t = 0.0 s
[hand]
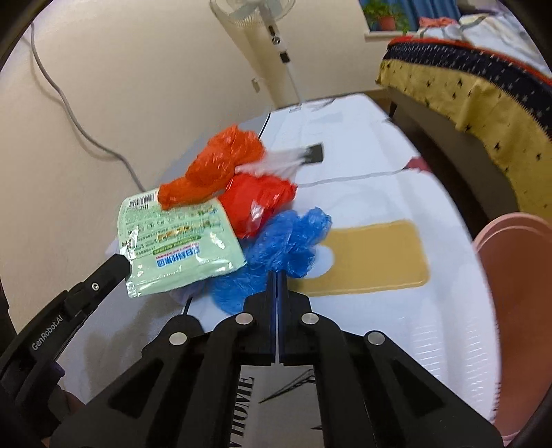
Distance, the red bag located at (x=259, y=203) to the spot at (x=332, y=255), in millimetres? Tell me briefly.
About 70mm.
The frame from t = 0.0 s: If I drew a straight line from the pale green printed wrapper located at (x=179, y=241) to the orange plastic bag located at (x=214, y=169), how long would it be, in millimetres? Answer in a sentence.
It comes to 82mm.
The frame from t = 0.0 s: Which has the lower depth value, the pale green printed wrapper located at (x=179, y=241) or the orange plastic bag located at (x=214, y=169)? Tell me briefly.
The pale green printed wrapper, I think.
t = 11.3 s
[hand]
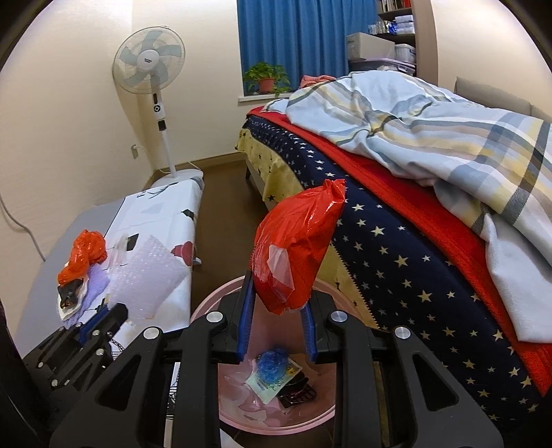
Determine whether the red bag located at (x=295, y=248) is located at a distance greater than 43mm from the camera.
yes
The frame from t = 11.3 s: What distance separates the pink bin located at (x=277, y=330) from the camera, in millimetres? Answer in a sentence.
The depth is 390mm.
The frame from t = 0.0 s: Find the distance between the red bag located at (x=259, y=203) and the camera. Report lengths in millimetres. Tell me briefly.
Looks like 169mm.
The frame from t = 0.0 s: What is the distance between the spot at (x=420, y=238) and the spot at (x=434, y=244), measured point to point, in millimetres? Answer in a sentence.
It's about 13mm.
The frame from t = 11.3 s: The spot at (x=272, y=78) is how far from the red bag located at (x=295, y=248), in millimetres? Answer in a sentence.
I'd say 1846mm.
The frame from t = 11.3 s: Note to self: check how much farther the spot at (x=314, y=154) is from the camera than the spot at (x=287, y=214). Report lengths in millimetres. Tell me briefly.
232mm farther.
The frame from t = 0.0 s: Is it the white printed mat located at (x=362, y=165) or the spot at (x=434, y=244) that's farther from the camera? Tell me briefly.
the white printed mat located at (x=362, y=165)
